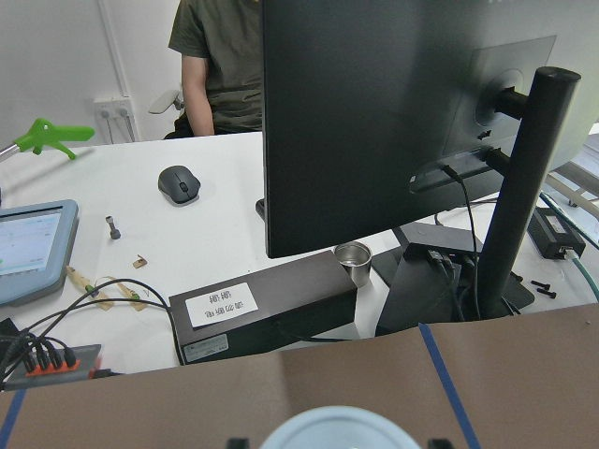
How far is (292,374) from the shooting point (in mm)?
417

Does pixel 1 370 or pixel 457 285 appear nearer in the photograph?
pixel 1 370

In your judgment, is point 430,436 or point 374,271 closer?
point 430,436

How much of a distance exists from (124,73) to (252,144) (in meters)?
1.418

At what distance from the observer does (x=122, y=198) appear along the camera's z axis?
827 mm

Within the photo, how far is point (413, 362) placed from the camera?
42.6 cm

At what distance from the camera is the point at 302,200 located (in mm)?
453

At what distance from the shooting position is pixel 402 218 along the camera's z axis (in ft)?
1.766

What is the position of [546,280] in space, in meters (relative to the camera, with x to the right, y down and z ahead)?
(0.369, 0.086, 0.651)

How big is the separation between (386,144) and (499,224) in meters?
0.175

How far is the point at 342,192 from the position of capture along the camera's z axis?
0.466 m

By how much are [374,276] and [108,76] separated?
6.308 feet

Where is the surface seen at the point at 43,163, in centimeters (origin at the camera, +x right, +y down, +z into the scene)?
(-55.2, -12.9, 92.8)

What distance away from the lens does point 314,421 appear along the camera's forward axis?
0.231m

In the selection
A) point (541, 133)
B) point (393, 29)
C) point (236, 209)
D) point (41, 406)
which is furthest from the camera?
point (236, 209)

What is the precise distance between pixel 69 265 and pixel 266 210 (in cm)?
41.3

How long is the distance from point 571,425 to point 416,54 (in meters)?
0.356

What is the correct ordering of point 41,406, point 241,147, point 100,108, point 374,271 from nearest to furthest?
point 41,406
point 374,271
point 241,147
point 100,108

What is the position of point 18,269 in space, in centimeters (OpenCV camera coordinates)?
(-41.7, 6.9, 63.8)

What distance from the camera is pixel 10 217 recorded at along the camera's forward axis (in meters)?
0.737

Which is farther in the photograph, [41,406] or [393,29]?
[41,406]

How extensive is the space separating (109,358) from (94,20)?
1.865 meters

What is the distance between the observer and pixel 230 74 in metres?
1.362
